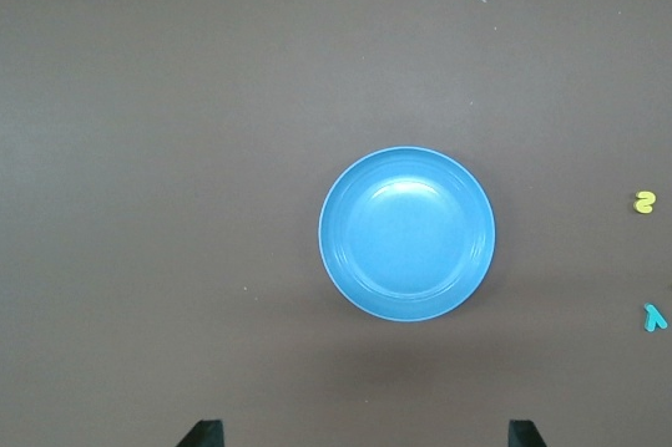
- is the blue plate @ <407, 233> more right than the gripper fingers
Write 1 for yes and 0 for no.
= 1
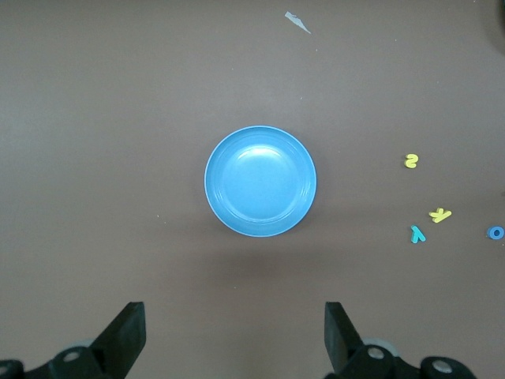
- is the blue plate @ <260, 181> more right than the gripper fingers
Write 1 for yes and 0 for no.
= 1
